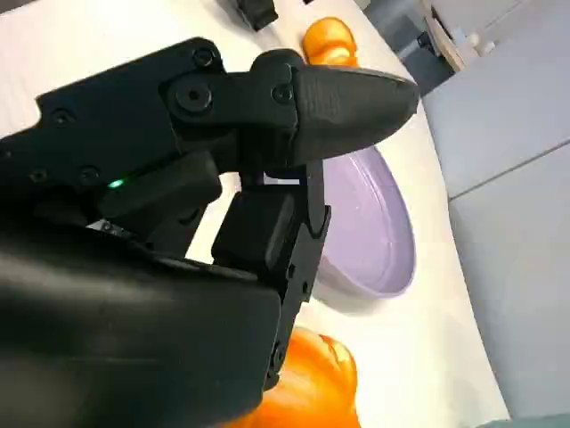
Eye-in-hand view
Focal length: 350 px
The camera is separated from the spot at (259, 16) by 33 cm.
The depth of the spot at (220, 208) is 22 cm.
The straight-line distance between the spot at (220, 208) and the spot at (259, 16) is 22 cm.
